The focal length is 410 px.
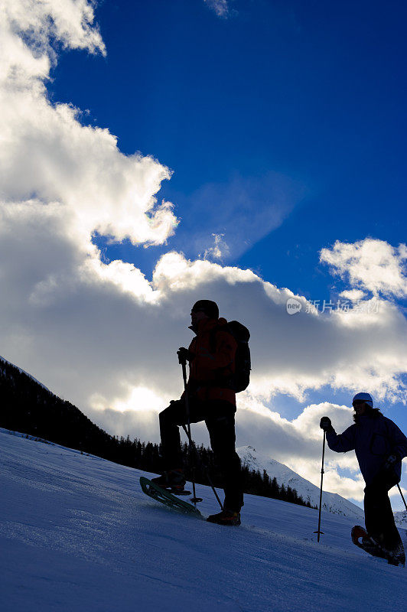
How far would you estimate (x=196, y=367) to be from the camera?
395cm

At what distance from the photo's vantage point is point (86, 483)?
3.81 meters

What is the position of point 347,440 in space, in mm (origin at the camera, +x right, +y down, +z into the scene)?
(1766, 1645, 5062)

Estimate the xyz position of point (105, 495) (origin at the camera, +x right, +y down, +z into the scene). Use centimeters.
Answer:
(-79, 154, 335)

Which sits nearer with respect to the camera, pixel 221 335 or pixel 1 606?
pixel 1 606

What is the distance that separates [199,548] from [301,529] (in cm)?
398

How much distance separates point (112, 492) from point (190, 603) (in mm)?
2610

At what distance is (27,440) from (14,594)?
6.80 metres

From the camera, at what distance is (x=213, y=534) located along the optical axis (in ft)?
8.77

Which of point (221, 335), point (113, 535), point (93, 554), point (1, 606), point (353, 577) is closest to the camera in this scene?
point (1, 606)

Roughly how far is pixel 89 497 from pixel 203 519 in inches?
40.6

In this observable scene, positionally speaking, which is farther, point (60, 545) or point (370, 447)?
point (370, 447)

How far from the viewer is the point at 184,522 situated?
9.50 ft

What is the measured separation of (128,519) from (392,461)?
3.25 metres

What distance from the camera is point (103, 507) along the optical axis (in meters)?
2.69

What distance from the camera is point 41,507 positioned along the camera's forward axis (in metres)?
2.17

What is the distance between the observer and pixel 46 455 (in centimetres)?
537

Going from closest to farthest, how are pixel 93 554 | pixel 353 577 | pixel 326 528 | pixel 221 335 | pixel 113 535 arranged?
pixel 93 554 < pixel 113 535 < pixel 353 577 < pixel 221 335 < pixel 326 528

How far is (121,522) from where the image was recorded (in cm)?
232

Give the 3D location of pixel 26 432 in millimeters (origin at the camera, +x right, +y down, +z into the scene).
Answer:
(-5115, 3657, 11938)

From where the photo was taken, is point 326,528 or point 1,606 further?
point 326,528

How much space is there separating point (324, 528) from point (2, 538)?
5.95 m

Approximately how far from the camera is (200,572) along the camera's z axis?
1.66 meters
